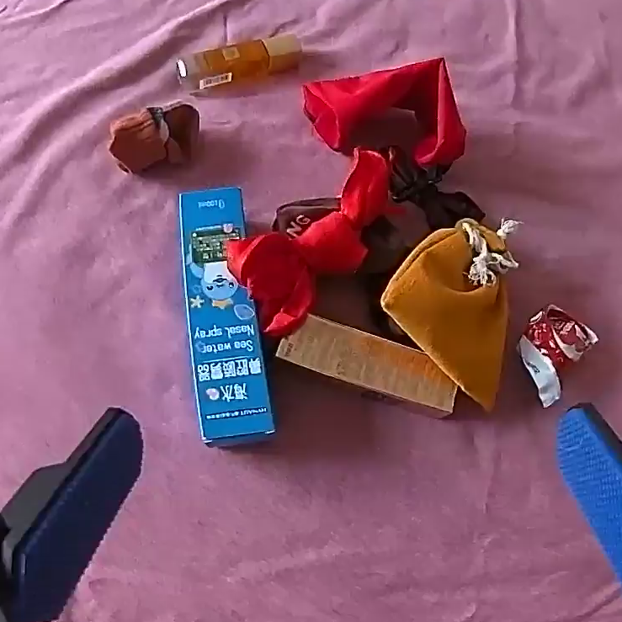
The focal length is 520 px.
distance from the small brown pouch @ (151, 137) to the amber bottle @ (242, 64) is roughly 13.0 centimetres
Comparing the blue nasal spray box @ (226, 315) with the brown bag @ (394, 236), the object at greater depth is the brown bag.
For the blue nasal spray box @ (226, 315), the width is 4.6 centimetres.
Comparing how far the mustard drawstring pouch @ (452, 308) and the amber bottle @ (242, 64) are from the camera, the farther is the amber bottle.
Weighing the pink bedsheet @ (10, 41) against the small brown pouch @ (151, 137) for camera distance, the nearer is the small brown pouch.
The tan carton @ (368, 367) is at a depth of 34.1 centimetres.
